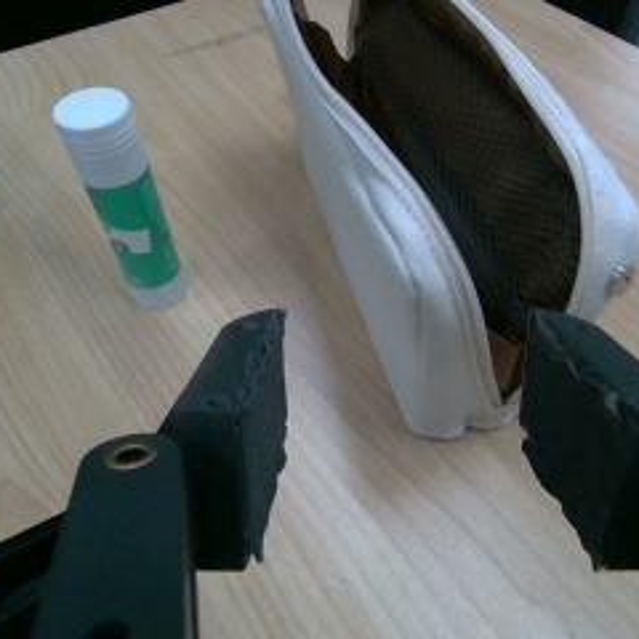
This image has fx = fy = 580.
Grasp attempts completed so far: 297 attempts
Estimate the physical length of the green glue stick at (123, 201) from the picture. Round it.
10 centimeters
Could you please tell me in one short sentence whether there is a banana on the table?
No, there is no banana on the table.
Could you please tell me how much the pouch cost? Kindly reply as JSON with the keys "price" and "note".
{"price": null, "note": "The photo can't show what the pouch cost."}
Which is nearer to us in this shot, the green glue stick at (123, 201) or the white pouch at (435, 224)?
the white pouch
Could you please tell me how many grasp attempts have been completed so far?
297 attempts
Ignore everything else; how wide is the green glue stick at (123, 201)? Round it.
2 centimeters
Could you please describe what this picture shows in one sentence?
A white and green glue stick stands on a light wooden table beside an open white pouch with a dark mesh lining, with two black gripper jaws in the foreground.
